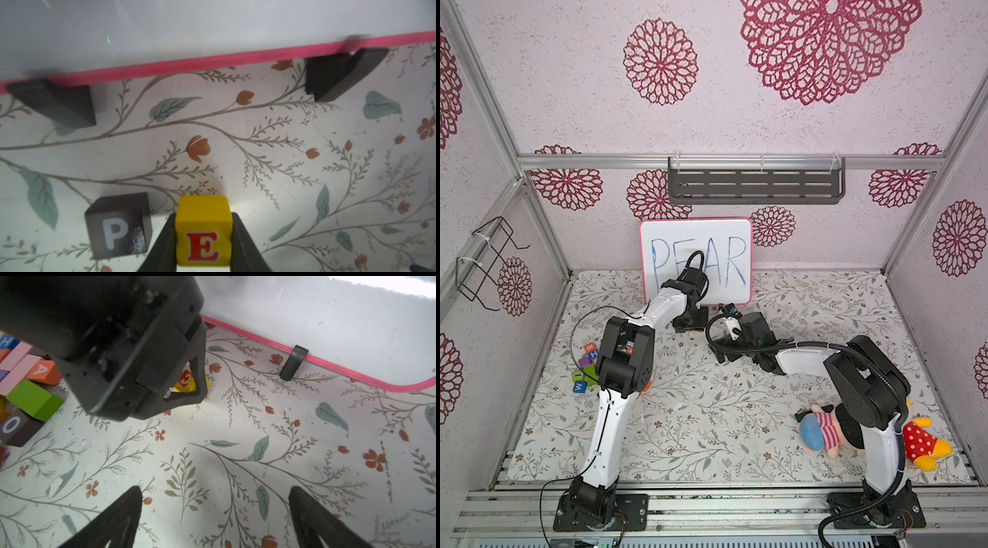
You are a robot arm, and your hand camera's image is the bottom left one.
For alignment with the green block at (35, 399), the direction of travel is left.
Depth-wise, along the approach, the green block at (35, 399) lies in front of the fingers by 10 centimetres.
